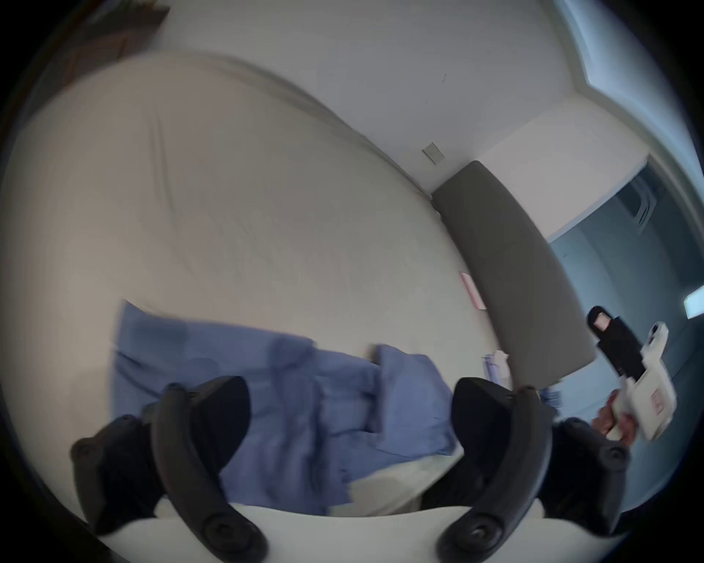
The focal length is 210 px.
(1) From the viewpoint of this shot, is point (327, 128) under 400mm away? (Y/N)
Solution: N
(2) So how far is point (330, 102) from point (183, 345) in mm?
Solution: ~1288mm
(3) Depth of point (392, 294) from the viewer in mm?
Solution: ~416mm
